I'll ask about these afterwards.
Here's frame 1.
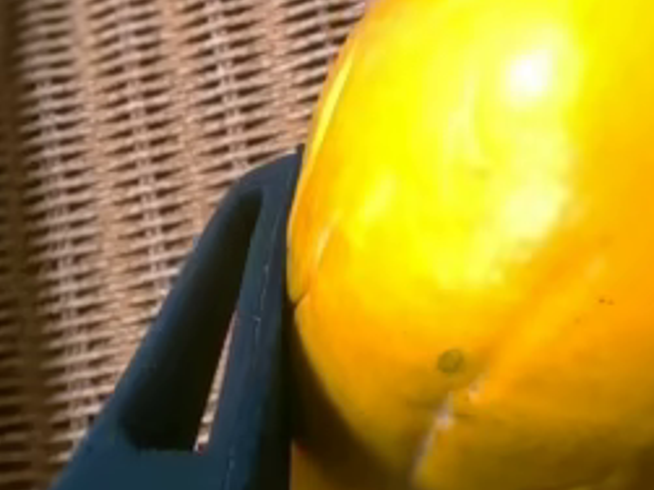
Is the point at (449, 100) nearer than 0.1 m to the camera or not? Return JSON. {"value": true}
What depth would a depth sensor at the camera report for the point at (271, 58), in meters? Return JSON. {"value_m": 0.254}
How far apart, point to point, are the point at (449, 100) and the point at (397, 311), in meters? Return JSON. {"value_m": 0.023}
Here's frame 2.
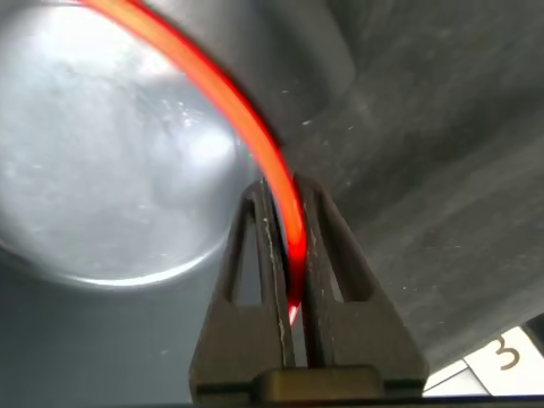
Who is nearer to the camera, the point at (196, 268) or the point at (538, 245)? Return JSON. {"value": "point at (196, 268)"}
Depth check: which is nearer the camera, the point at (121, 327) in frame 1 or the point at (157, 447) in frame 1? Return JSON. {"value": "point at (157, 447) in frame 1"}
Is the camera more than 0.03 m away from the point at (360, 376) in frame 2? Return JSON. {"value": true}
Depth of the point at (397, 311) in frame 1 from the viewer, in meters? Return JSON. {"value_m": 0.089}
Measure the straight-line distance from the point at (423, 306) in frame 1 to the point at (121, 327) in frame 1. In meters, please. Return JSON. {"value_m": 0.178}
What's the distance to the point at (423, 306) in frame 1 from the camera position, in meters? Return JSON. {"value_m": 0.087}
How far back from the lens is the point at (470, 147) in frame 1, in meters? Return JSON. {"value_m": 0.081}
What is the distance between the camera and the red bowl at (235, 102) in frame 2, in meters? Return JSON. {"value_m": 0.091}
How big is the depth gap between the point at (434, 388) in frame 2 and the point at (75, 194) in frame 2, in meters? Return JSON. {"value_m": 0.184}
